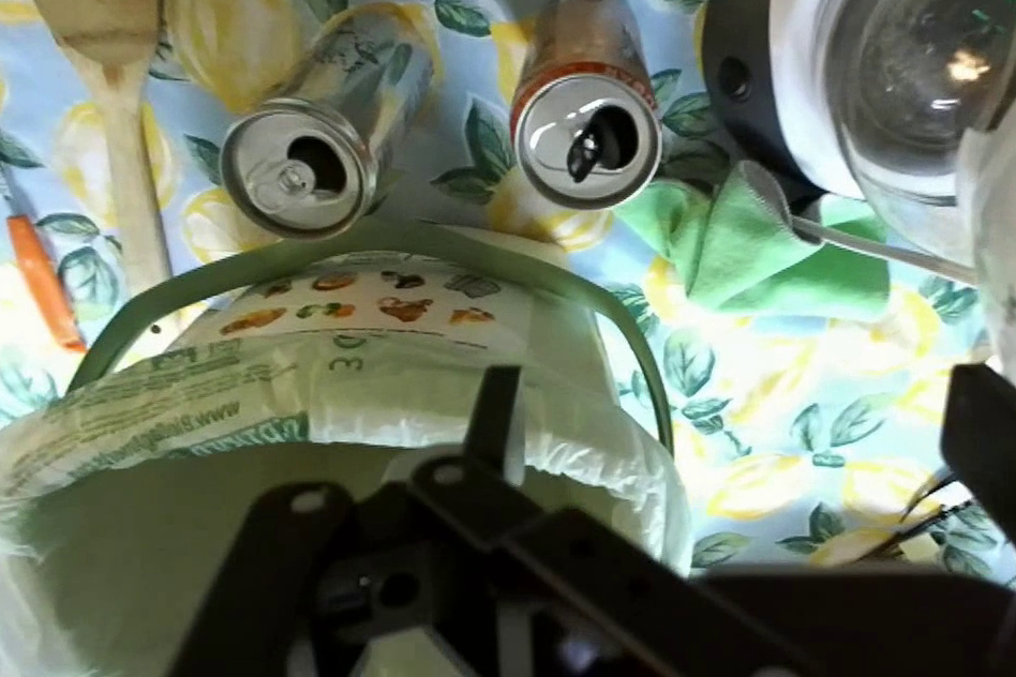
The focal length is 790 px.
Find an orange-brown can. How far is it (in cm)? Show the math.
Pixel: (586, 99)
Edge pixels: (511, 107), (652, 91)
Size in the image = √((652 − 511)² + (107 − 91)²) = 142 px
Physical size ≈ 5.2 cm
Depth = focal length × physical size ÷ size in the image = 790 × 5.2 ÷ 142 = 28.9 cm
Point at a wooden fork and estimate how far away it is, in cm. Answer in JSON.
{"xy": [104, 33], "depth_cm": 41.8}
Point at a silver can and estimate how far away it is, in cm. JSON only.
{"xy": [329, 135], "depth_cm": 29.3}
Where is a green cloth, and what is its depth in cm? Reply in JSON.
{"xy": [759, 250], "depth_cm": 43.2}
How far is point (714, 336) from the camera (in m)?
0.526
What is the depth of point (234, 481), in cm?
44.5
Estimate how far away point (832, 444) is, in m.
0.577
